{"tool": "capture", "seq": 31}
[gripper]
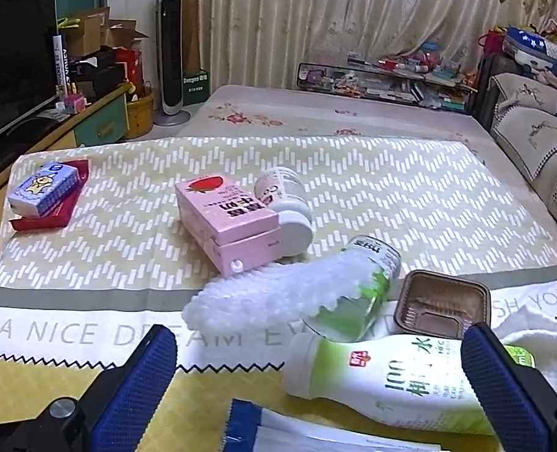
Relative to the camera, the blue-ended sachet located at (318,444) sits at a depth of 17.1 centimeters.
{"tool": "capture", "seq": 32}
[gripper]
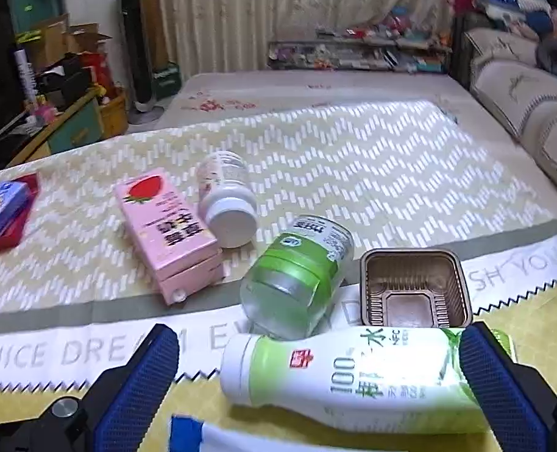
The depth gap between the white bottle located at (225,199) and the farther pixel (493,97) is 134.2 centimeters.
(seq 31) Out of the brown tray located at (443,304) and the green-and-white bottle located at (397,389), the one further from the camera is the brown tray.
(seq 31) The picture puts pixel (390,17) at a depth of 237.2 centimeters.
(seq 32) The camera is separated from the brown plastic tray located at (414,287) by 25.0 centimeters.
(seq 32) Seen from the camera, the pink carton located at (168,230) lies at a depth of 25.4 centimeters.
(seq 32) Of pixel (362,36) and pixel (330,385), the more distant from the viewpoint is pixel (362,36).
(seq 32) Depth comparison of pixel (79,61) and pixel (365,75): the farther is pixel (365,75).
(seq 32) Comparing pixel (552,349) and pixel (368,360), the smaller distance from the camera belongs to pixel (368,360).
